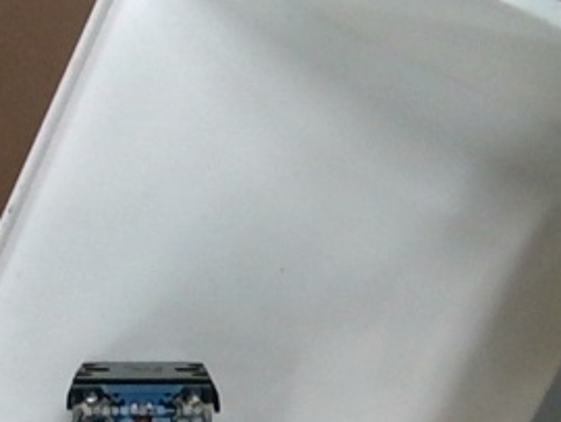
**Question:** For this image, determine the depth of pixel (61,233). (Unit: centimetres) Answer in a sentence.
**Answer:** The picture puts pixel (61,233) at a depth of 20.0 centimeters.

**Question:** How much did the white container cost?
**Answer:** Can't tell from the photo.

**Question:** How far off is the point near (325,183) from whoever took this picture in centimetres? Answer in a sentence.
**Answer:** The picture puts the point near (325,183) at a depth of 21.5 centimeters.

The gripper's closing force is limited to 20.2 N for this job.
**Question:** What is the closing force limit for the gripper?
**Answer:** The closing force limit is 20.2 N.

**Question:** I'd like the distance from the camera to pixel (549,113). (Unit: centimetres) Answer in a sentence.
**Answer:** In camera coordinates, pixel (549,113) has a depth of 18.9 centimeters.

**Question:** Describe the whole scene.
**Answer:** Most of the view is a plain white surface with a raised edge on the left and soft shadows toward the right. A brown surface is visible beyond the edge at the upper left. At the bottom left, part of a black and blue mechanical device, probably the gripper, comes into view.

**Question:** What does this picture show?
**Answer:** It shows the smooth, empty inside of a white container or tray, with part of a black and blue device at the bottom edge.

